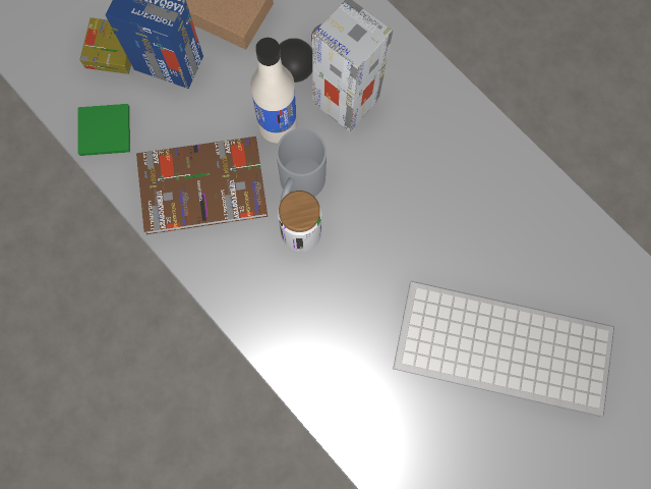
closer one (point (318, 1), the box at (158, 38)):
The box at (158, 38).
depth reading for the keyboard at (505, 348):
962 mm.
the mug at (301, 159) depth (from camera):
1040 mm.
point (305, 31) depth (from camera):
1097 mm.
depth at point (301, 201):
899 mm.
